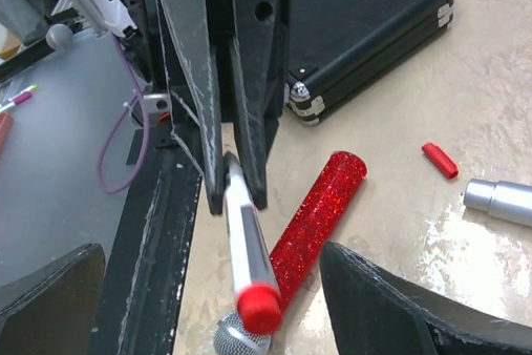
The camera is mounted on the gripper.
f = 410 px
Say the depth of the small red cap at pixel (258, 306). (Unit: centimetres)
9.1cm

What's the along-axis gap between the gripper tips and the silver tube at pixel (512, 202) in centimetres?
12.8cm

In this image, is the red glitter microphone at pixel (295, 253) less than 60cm from the tips of the fingers?
yes

Relative to my gripper, is the small red cap at pixel (258, 306) on the left or the right?
right

How far do I need to slide sideways to line up with the silver tube at pixel (512, 202) in centimetres?
24.0cm right

